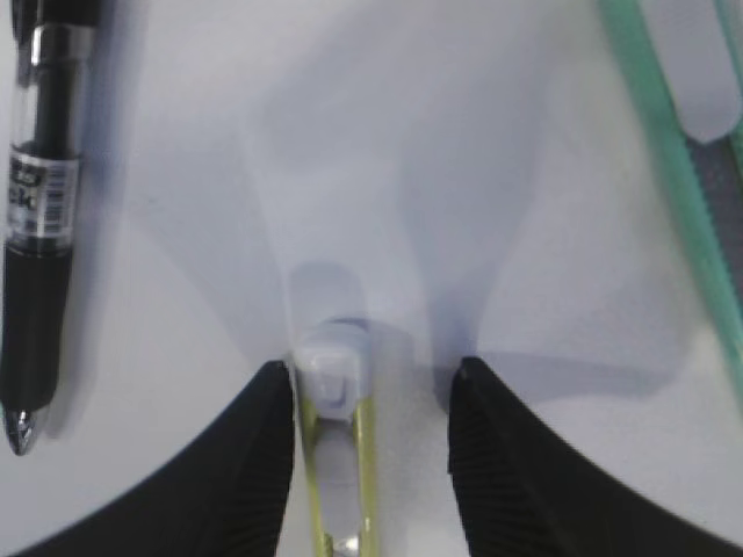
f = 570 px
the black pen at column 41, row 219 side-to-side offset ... left 0.06 metres
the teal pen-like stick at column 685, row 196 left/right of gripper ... right
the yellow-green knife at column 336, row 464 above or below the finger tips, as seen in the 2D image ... below
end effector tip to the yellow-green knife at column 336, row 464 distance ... 0.02 metres
